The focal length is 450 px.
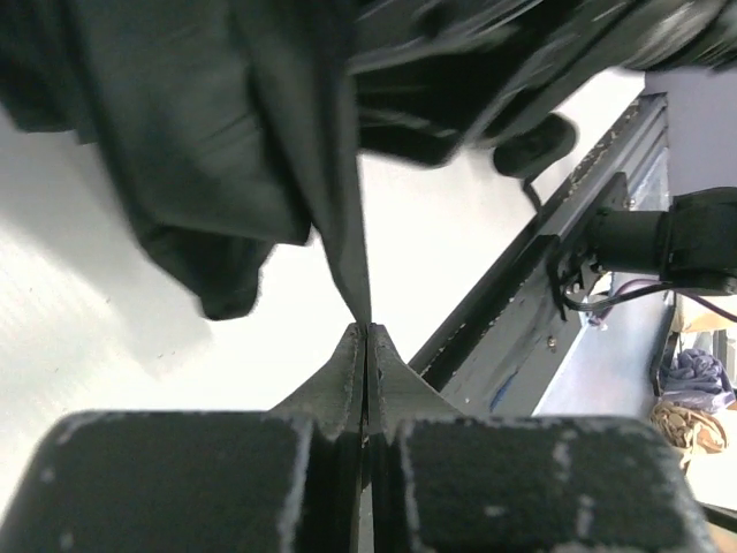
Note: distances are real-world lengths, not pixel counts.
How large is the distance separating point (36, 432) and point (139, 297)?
0.179 ft

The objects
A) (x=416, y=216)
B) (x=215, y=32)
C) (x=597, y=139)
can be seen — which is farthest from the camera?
(x=597, y=139)

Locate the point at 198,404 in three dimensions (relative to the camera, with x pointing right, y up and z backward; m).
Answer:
(-0.073, -0.054, -0.188)

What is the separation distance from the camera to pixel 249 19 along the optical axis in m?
0.091

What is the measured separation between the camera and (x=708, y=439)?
718mm

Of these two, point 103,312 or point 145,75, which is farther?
point 103,312

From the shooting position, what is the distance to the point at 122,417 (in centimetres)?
3.4

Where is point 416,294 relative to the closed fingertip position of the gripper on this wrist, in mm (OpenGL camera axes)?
(30, 6, -133)

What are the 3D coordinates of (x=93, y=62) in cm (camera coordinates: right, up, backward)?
(-5.6, 4.3, -9.0)

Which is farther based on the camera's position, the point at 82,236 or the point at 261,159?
the point at 82,236

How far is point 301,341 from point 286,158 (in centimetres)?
13.3

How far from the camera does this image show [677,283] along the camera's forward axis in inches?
15.28

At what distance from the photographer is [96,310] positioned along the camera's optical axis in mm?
158

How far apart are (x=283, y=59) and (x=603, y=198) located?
460 millimetres

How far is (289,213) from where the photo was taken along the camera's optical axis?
114 mm

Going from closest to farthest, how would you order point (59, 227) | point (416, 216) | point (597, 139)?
point (59, 227) < point (416, 216) < point (597, 139)

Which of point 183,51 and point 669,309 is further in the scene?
point 669,309

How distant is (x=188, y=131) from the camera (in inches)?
3.93

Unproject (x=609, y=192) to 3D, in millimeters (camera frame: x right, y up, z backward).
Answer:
(256, 89, -480)

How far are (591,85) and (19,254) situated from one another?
0.483 metres

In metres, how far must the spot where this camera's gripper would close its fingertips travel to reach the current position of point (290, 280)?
0.077

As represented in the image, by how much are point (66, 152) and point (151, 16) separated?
83 mm

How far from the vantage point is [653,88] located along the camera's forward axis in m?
0.625

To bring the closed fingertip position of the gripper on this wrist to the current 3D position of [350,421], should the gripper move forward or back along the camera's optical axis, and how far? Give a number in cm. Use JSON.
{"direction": "back", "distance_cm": 7.6}

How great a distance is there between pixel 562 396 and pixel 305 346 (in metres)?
0.338

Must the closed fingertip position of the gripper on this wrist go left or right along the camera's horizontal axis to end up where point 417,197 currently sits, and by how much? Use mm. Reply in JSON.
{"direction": "right", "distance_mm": 30}

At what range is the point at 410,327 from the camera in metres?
0.281
